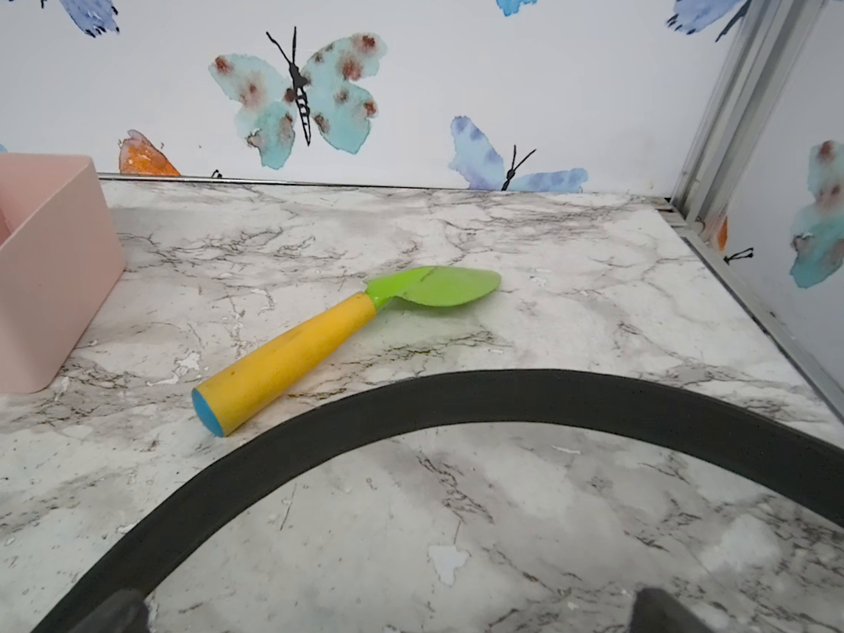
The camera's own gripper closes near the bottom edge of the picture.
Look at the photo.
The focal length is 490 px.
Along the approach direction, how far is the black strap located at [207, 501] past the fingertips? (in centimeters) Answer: 8.4 cm
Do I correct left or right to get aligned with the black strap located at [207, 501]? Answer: Left
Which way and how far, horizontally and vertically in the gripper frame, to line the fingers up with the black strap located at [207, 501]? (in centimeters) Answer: 6.7 cm to the left, 5.3 cm down
